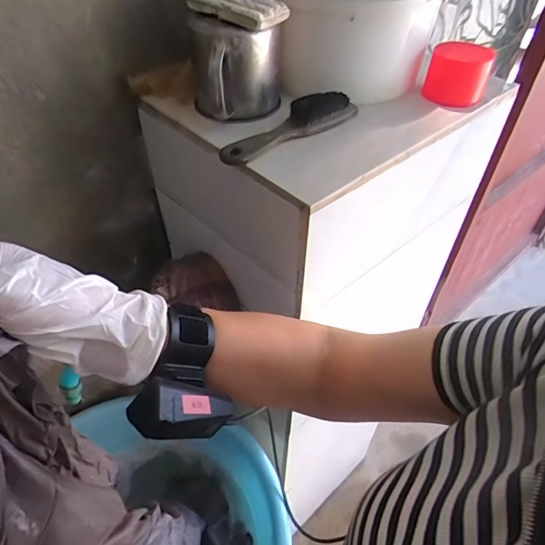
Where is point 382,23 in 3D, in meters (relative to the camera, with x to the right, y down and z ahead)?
(0.110, -0.247, 0.419)

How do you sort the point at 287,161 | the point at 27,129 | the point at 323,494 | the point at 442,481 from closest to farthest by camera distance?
the point at 442,481
the point at 287,161
the point at 27,129
the point at 323,494

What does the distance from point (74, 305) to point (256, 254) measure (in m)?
0.230

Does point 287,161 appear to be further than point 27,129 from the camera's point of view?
No

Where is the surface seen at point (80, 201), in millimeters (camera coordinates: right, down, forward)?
(-228, -85, 499)

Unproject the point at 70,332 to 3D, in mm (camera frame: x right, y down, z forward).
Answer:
(-117, 35, 244)

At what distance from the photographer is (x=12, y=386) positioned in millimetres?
258

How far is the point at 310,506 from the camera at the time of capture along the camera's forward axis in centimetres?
120.6

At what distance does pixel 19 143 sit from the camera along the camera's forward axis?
42.9 centimetres

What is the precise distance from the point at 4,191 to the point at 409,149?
0.415 meters

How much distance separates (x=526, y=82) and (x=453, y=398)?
2.562 feet

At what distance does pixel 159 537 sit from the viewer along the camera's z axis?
0.497m

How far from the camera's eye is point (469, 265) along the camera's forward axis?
4.952ft

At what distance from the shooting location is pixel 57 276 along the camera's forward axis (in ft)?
0.796

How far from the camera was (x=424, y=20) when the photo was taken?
0.441 meters

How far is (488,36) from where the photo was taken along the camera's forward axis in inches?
27.41

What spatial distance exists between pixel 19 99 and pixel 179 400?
0.340 metres

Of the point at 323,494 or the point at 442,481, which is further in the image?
the point at 323,494

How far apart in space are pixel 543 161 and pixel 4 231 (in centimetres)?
137.7

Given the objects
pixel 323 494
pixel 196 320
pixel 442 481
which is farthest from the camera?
pixel 323 494

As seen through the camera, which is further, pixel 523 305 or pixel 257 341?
pixel 523 305

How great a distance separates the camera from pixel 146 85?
17.73 inches

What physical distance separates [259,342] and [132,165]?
316 mm
